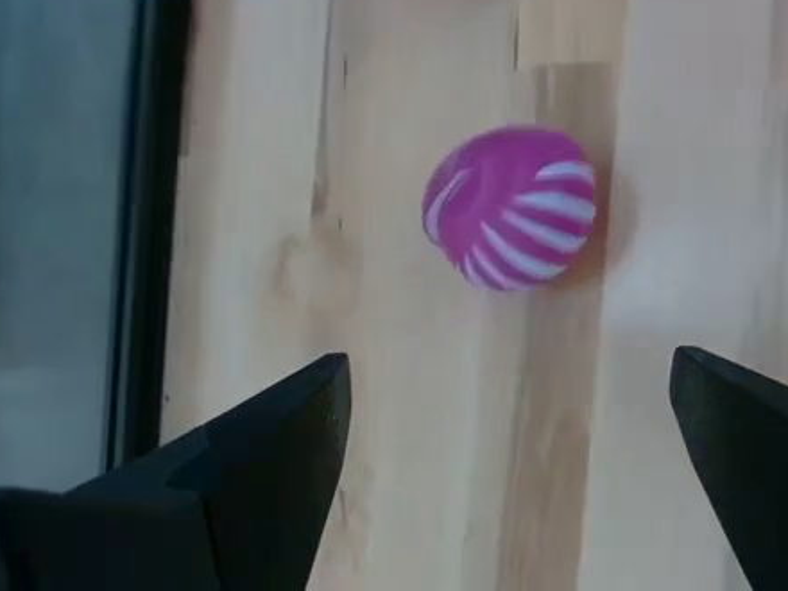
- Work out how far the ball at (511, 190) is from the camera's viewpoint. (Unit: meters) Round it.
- ~0.16 meters.
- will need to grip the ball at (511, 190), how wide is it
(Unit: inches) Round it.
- ~2 inches.
